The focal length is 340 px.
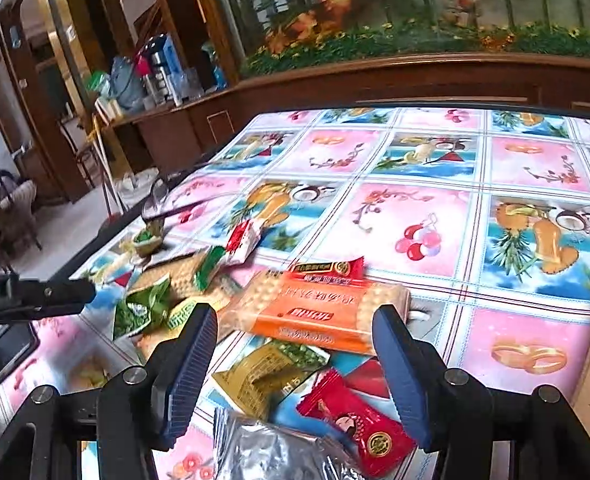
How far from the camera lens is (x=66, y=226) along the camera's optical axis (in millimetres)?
2638

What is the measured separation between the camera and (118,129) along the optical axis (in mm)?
1763

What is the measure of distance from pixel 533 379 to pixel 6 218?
3300mm

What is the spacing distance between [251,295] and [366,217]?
15.2 cm

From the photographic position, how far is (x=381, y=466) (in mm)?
135

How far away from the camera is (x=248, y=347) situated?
0.234m

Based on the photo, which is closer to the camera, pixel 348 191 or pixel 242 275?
pixel 242 275

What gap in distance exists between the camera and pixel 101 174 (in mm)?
1921

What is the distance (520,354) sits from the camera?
6.47 inches

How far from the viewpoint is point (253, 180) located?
45.1 centimetres

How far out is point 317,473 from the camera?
0.432ft

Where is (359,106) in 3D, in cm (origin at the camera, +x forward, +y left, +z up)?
(56.4, -11.8, 24.1)

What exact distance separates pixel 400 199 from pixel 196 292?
0.705 ft

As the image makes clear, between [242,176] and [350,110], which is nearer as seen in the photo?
[242,176]

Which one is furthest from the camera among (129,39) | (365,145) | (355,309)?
(129,39)

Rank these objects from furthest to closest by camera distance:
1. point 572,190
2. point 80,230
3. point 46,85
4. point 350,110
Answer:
point 46,85 → point 80,230 → point 350,110 → point 572,190

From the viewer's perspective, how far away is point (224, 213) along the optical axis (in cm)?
39.9

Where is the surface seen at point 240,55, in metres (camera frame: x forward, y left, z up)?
(1.339, 0.249, 0.834)

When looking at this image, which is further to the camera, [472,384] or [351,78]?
[351,78]

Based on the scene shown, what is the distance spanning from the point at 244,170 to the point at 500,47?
3.424ft

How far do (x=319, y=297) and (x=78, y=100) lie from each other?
2.379 metres

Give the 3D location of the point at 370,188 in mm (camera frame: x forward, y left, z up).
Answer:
(356, -83, 55)

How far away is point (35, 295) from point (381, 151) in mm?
416
